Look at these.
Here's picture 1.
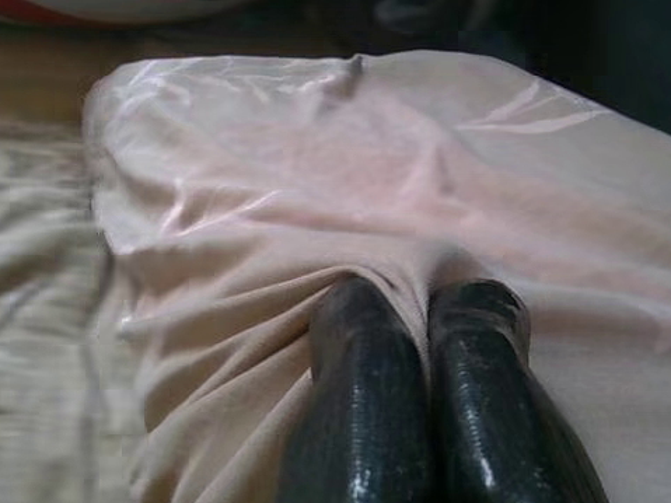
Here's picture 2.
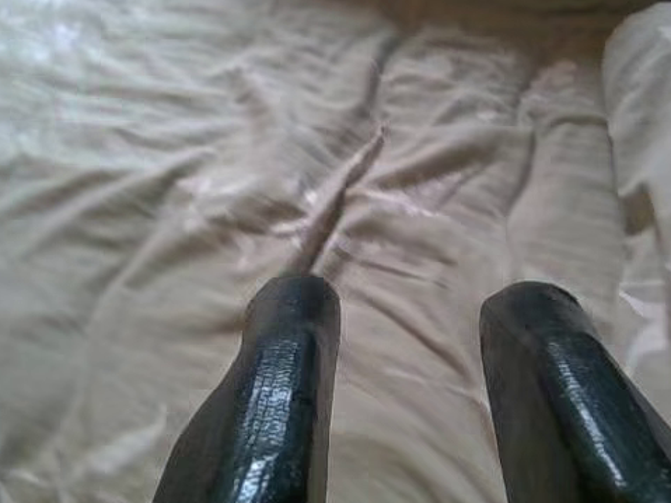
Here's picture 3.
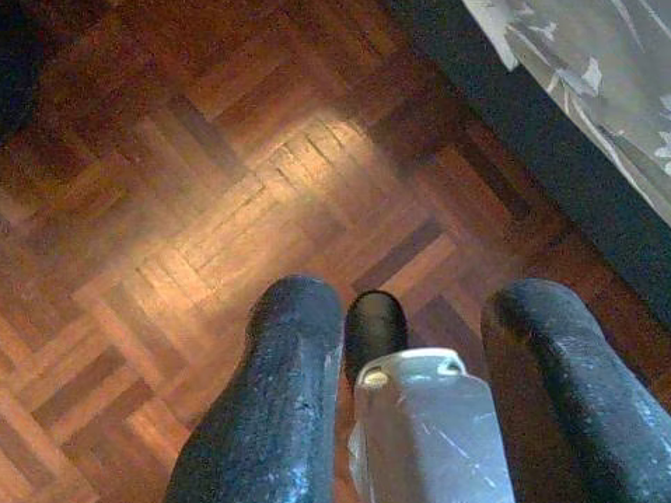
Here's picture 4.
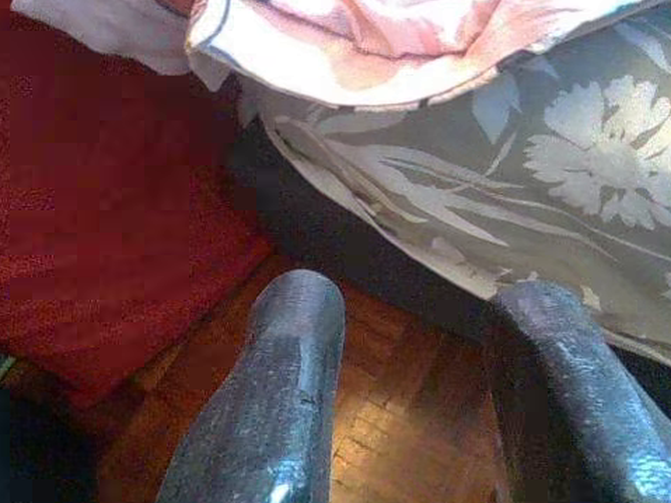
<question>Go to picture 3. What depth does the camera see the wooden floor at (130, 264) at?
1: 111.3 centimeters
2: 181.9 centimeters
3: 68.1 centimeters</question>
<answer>3</answer>
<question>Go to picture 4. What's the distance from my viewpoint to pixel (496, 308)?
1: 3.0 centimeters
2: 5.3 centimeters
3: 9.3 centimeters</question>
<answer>3</answer>
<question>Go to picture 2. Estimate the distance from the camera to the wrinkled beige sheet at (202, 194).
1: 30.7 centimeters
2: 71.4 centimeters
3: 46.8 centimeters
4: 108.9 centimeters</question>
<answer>3</answer>
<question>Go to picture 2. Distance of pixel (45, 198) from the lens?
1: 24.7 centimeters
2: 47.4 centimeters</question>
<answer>2</answer>
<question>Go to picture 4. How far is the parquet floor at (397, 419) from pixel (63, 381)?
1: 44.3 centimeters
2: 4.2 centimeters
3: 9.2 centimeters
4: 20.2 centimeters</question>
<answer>1</answer>
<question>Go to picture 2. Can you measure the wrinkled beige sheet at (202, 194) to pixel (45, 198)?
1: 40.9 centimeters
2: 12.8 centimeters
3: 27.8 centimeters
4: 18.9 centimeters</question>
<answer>2</answer>
